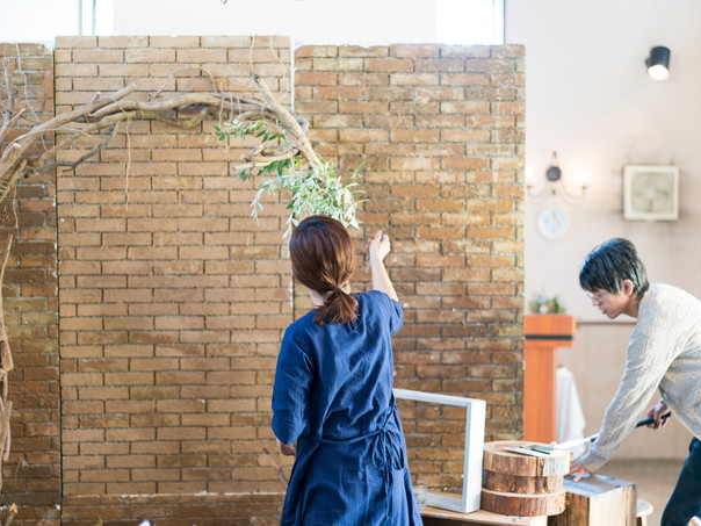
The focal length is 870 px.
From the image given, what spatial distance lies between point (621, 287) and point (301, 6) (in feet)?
14.0

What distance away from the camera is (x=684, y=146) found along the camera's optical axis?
750 cm

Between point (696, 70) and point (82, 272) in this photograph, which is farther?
point (696, 70)

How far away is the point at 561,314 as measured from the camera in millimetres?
6464

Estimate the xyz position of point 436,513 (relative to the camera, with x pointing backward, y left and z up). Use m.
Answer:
(-3.11, -0.31, -0.90)

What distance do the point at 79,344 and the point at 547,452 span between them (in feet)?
8.37

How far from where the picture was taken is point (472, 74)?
4.55 m

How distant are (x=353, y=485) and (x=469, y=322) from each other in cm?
226

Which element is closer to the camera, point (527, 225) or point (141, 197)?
point (141, 197)

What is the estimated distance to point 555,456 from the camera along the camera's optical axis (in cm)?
303

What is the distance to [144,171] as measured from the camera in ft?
14.8

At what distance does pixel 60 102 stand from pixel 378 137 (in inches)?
64.9

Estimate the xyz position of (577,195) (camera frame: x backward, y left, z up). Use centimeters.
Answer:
(-759, -198, 59)

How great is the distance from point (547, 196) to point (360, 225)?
3529 mm

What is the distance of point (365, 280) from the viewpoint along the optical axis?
180 inches

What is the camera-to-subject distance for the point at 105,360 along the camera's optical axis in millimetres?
4523

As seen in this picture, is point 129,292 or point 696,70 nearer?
point 129,292

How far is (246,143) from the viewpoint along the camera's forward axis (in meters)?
4.50

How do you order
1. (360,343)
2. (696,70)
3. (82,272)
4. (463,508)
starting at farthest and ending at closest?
(696,70) → (82,272) → (463,508) → (360,343)

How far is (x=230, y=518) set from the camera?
453cm

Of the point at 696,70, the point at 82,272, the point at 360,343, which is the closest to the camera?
the point at 360,343

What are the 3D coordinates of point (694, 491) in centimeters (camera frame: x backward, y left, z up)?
(-304, -120, -80)

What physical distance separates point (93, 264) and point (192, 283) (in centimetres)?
52
